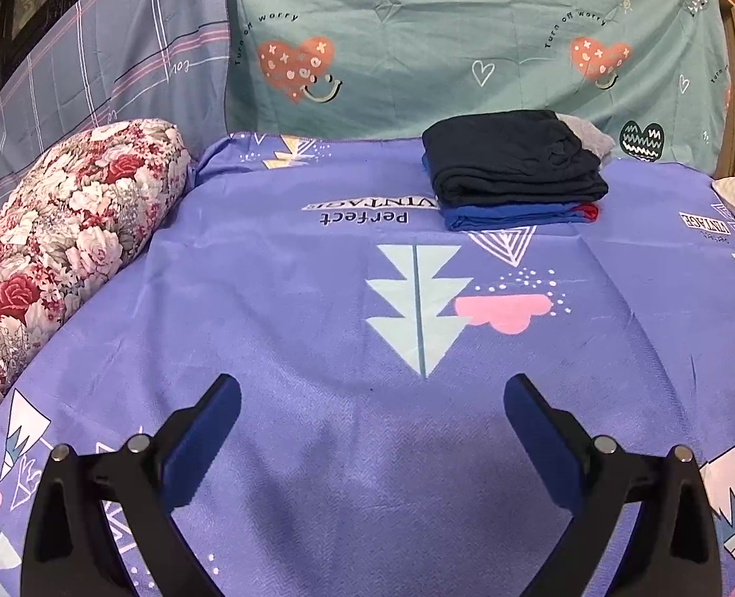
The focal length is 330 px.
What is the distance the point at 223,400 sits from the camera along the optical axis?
9.7 cm

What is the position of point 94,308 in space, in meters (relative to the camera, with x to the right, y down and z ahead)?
(-0.344, 0.017, 0.302)

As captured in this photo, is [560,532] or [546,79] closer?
[560,532]

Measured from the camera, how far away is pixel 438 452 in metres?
0.174

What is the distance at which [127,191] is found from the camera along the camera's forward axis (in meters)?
0.373

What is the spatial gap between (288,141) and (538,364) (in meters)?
0.551

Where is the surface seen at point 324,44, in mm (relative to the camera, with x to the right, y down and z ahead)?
(-76, -441, 435)

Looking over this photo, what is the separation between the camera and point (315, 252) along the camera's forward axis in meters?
0.339

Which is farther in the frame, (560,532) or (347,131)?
(347,131)

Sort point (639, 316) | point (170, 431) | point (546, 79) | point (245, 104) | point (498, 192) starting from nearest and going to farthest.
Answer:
point (170, 431), point (639, 316), point (498, 192), point (546, 79), point (245, 104)

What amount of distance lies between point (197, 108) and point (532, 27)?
25.43 inches

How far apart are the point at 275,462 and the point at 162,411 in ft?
0.357

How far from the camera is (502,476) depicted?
154 mm

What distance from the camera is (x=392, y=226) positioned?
355mm

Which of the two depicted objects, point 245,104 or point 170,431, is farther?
point 245,104

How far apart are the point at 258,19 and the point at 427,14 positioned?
301 millimetres

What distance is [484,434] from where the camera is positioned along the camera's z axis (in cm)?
17.8

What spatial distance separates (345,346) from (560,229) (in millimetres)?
286

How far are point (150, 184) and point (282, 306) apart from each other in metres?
0.353

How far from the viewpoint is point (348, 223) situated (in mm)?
364

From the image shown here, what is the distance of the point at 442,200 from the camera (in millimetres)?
334

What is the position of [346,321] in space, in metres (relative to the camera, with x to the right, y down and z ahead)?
(-0.017, 0.019, 0.269)

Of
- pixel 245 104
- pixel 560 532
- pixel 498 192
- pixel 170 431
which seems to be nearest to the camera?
pixel 170 431
